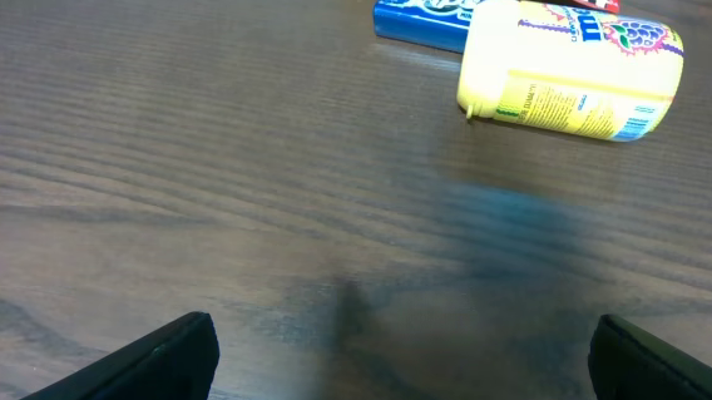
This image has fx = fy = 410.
> Starting from the current fingertip position, how should the arm move in the gripper frame to reach the yellow bottle at (570, 70)? A rough figure will do. Answer in a sentence.
For the jaws to reach the yellow bottle at (570, 70), they need to travel 7 centimeters to the right, 4 centimeters up and 11 centimeters forward.
> Give the up/down error between the gripper's forward axis and the blue Oreo pack at (426, 4), measured in the wrist camera view. A rough figure will do. Answer in a sentence.
In the tool frame, the up-or-down offset from the tool line to the blue Oreo pack at (426, 4) is 7 centimeters up.
> What advance is still needed to bring the fingertips level with the blue Oreo pack at (426, 4)? A rough figure will do. Answer in a sentence.
For the fingertips to be even with the blue Oreo pack at (426, 4), the arm must advance 18 centimeters.
> Looking down from my wrist, is the blue Oreo pack at (426, 4) off to my left? Return a boolean.
False
